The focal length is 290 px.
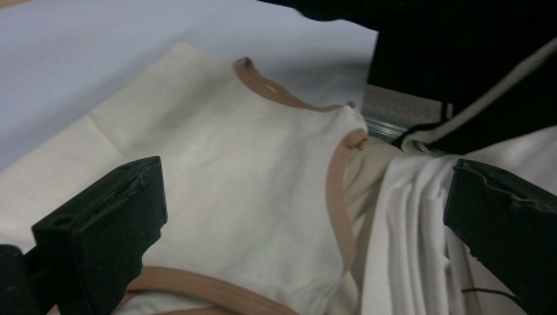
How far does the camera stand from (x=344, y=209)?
195 mm

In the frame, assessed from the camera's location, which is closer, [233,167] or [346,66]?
[233,167]

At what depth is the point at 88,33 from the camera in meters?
0.36

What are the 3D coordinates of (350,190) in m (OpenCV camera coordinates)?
(0.075, 0.035, 0.298)

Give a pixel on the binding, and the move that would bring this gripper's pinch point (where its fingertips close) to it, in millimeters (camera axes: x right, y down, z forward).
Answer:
[338,190], offset (33, 22, 94)

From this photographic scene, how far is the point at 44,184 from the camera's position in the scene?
0.630ft

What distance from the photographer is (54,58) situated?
0.31 meters

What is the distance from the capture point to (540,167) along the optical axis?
199 mm

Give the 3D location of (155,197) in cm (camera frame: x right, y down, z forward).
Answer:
(-3.5, 1.1, 8.1)

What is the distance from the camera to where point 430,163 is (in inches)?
11.83

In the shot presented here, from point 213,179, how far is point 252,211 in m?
0.04

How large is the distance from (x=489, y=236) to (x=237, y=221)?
143 millimetres

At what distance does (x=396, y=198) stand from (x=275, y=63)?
0.22 metres

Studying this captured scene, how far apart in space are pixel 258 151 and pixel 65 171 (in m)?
0.14

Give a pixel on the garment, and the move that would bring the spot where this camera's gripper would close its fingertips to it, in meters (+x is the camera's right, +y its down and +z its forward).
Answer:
(251, 172), offset (-0.031, 0.009, 0.108)

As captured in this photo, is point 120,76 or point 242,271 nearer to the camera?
point 242,271

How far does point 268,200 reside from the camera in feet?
0.66

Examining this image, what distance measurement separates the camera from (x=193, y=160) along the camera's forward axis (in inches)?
8.73
